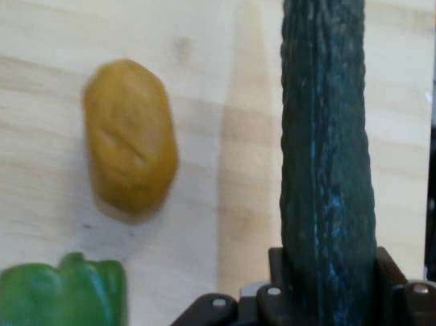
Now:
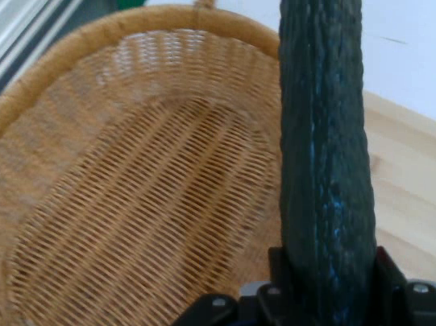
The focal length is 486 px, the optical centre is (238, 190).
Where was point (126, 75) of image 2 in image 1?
out of view
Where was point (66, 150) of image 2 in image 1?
out of view
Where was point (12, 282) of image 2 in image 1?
out of view
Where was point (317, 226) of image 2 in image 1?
moved
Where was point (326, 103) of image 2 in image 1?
moved
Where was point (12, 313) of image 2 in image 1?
out of view
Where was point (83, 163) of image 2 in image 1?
out of view
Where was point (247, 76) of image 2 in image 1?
out of view
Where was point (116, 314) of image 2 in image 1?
out of view
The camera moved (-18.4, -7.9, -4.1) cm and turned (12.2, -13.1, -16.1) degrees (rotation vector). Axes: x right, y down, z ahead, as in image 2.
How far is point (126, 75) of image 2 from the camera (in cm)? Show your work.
Same point in image 1: out of view, so can't triangulate
Depth ≈ 47.2 cm
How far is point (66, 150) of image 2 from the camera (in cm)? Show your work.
Same point in image 1: out of view, so can't triangulate
Depth ≈ 44.1 cm
